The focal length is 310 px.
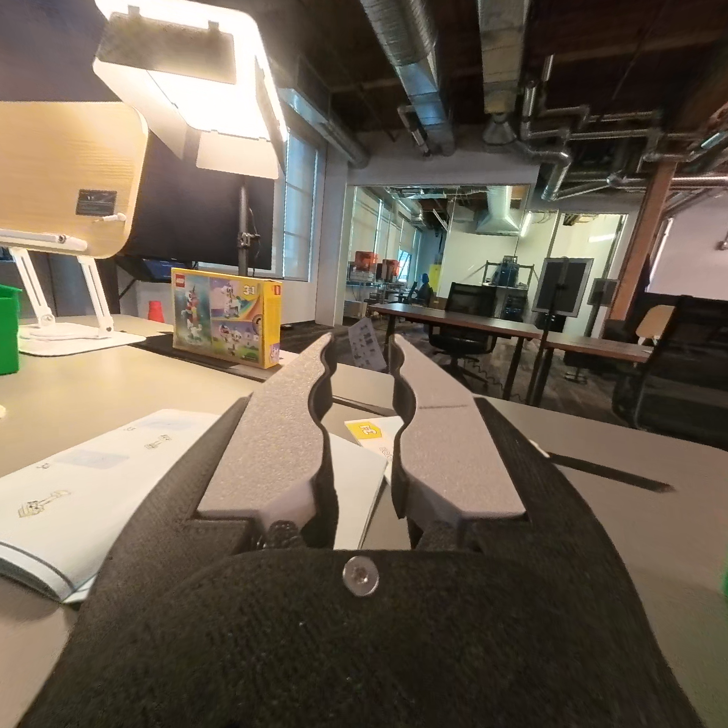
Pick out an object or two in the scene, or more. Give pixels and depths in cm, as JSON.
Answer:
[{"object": "lego box", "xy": [226, 319], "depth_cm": 50.1}]

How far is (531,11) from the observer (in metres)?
2.28

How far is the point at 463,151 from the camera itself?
433.9 cm

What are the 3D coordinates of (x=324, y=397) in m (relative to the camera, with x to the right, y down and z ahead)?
(-0.013, 0.012, 0.104)

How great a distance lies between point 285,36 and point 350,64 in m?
0.73

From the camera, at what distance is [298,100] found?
340.6cm

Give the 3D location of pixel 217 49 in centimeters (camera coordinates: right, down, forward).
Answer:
(-19.7, -42.4, 41.2)

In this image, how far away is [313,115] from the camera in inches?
142.96

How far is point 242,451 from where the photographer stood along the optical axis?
7.7cm

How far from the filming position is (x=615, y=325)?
3996 mm

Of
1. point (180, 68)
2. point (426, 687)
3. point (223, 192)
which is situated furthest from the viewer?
point (223, 192)

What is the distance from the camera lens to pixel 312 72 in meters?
3.30

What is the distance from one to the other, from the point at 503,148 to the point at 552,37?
4.271 ft

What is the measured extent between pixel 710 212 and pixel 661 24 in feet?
11.90

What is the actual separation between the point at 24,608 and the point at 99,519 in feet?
0.14

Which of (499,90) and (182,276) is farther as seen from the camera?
(499,90)

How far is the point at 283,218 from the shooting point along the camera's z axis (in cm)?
466.1

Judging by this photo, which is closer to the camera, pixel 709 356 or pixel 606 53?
pixel 709 356
